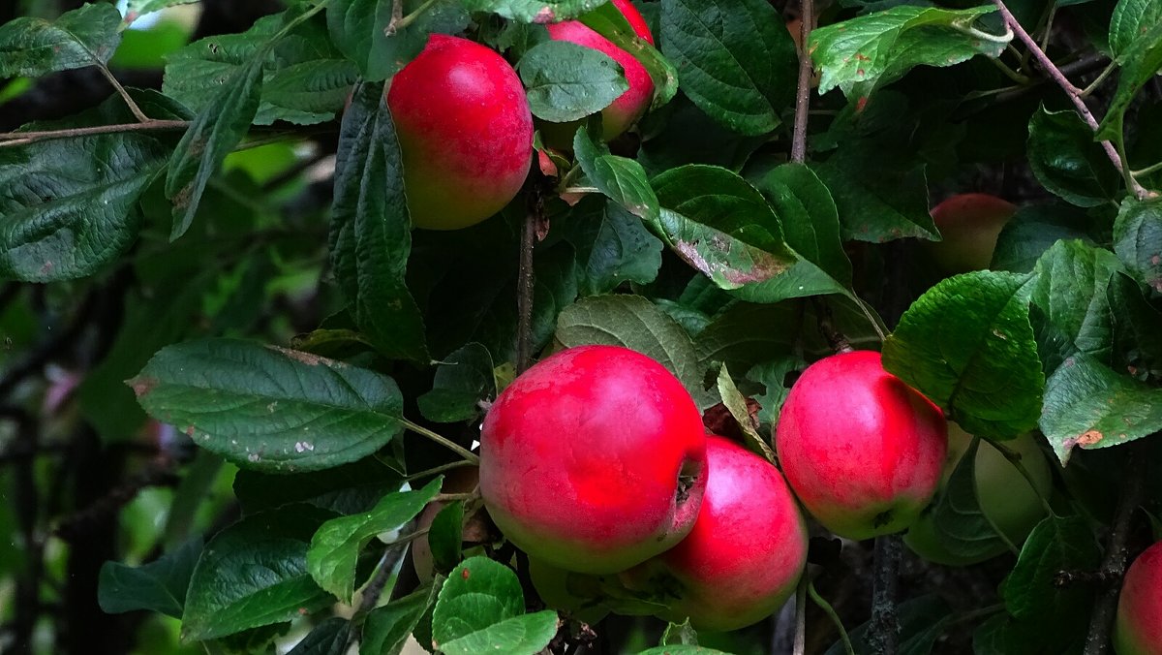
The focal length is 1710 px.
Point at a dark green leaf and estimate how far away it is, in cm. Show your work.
Pixel: (374, 228)
Endpoints: (358, 91), (390, 357)
Apparent size = sqrt((390 - 358)^2 + (357 - 91)^2) = 268 px
Actual size: about 8.2 cm
Distance from the camera = focal length * actual size / apparent size = 1710 * 8.2 / 268 = 52.3 cm
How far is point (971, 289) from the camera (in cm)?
50.0
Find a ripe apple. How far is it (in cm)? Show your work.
Pixel: (594, 459)
Endpoints: (484, 497), (701, 422)
Apparent size = sqrt((701 - 484)^2 + (497 - 422)^2) = 230 px
Actual size: about 6.6 cm
Distance from the camera = focal length * actual size / apparent size = 1710 * 6.6 / 230 = 49.1 cm
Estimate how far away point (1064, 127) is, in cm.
58.5
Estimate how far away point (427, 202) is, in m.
0.542
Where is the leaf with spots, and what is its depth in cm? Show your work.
Pixel: (271, 404)
Endpoints: (129, 381), (401, 427)
Apparent size = sqrt((401 - 129)^2 + (427 - 381)^2) = 276 px
Actual size: about 8.7 cm
Distance from the camera = focal length * actual size / apparent size = 1710 * 8.7 / 276 = 53.9 cm
